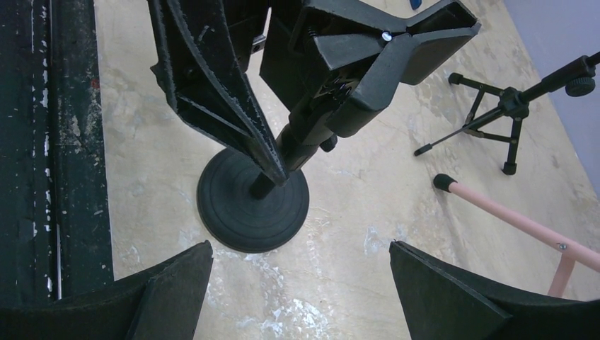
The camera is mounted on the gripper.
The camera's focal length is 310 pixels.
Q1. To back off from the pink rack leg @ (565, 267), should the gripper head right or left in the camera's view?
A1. left

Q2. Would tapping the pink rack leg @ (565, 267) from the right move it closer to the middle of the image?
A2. yes

